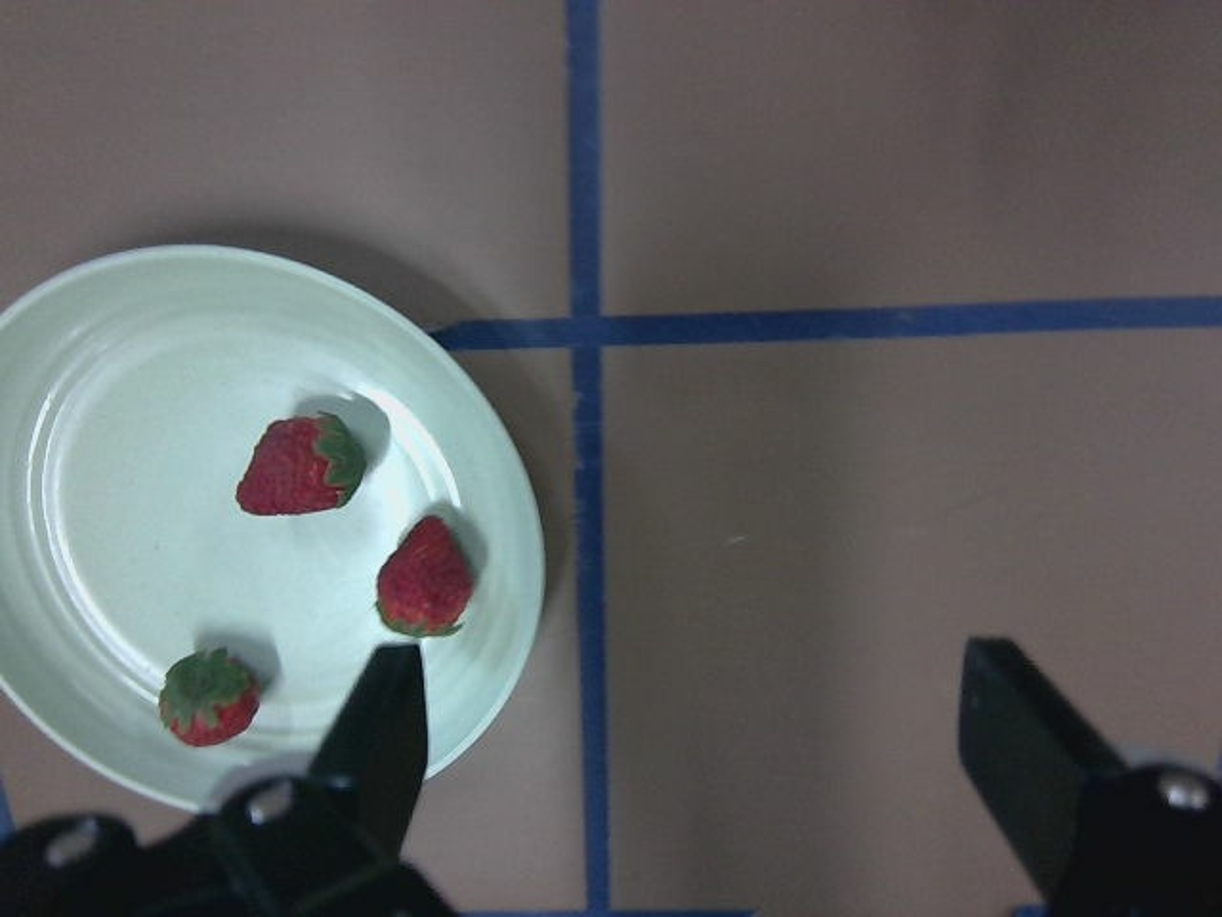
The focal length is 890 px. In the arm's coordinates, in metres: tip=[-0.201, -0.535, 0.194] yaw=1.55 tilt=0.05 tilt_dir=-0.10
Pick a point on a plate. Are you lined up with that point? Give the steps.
Plate: pixel (149, 362)
Where the gripper would land: (671, 453)
Offset right in the picture ≈ -0.175 m
Offset up in the picture ≈ 0.035 m
Picture right, in the arm's axes = (cos(yaw), sin(yaw)) = (cos(1.55), sin(1.55)) = (0.021, 1.000)
Picture up, in the arm's axes = (-sin(yaw), cos(yaw)) = (-1.000, 0.021)
Move = offset right × picture right + offset up × picture up = -0.175 × (0.021, 1.000) + 0.035 × (-1.000, 0.021) = (-0.039, -0.174) m
Goal = tip + move = (-0.201, -0.535) + (-0.039, -0.174) = (-0.240, -0.709) m
Length of the move = √((-0.039)² + (-0.174)²) = 0.178 m
Lined up (within 0.02 m)? 0.178 ≥ 0.02, so no
